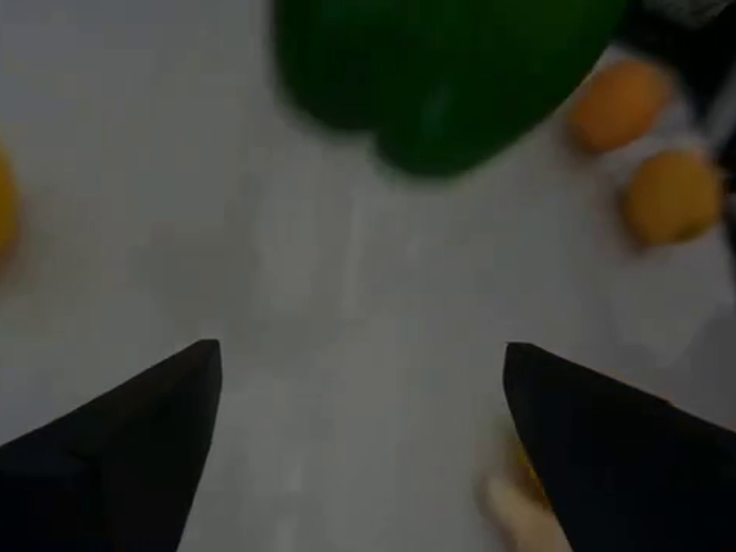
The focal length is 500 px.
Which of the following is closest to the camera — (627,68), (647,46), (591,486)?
(591,486)

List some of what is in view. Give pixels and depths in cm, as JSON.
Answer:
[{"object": "pepper", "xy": [446, 69], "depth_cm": 9.3}]

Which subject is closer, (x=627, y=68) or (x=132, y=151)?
(x=132, y=151)

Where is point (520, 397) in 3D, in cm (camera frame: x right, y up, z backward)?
(3.1, -2.5, -10.3)

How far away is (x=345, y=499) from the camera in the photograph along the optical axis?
235mm

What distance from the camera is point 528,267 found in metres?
0.346

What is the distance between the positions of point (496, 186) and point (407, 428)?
0.630 feet

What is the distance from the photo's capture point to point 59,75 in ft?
0.849

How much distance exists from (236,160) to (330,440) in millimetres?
165

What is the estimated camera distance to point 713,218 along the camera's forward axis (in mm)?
371

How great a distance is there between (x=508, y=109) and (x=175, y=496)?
0.092m

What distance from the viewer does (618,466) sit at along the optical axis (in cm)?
7.6

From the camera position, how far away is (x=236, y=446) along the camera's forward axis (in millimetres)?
223

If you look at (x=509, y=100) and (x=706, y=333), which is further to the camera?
(x=706, y=333)

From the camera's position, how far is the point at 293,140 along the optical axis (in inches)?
12.14

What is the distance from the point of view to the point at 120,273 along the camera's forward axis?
231 millimetres

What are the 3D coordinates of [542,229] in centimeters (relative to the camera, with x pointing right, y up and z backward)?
(12.4, 3.3, -36.8)
